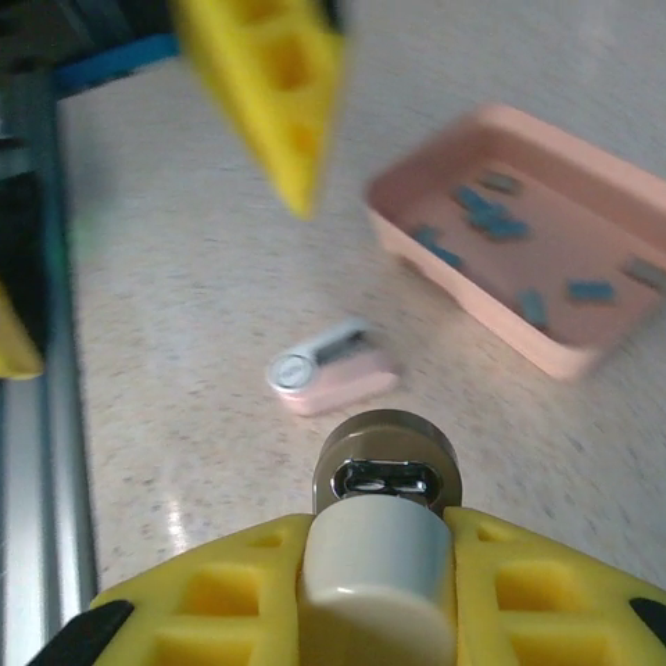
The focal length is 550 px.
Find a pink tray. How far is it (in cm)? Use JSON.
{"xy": [597, 214], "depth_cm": 35.8}
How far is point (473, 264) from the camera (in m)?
0.352
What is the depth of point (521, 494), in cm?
27.1
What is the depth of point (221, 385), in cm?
33.2
